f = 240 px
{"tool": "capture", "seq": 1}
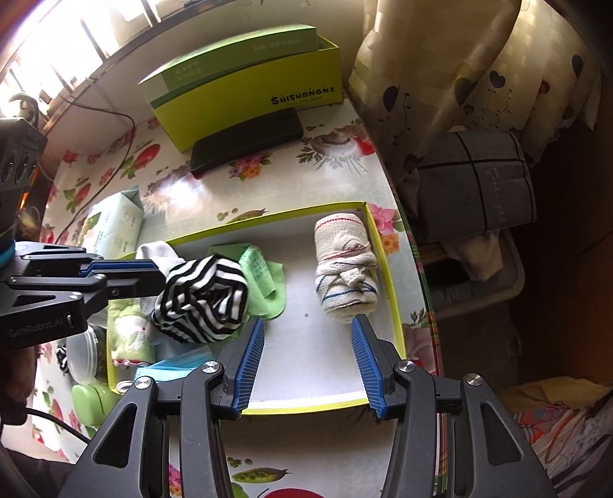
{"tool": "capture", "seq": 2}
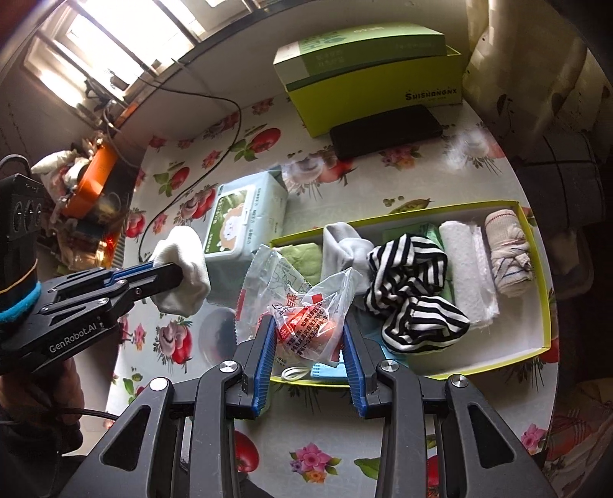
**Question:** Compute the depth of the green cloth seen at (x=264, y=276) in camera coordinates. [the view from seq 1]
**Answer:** About 0.196m

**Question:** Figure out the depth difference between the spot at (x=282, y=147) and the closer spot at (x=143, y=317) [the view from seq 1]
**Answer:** About 0.086m

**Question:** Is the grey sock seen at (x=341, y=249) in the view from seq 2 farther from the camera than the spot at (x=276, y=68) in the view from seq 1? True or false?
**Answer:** False

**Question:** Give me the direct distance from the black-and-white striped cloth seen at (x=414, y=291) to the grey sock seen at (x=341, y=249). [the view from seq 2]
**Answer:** About 0.073m

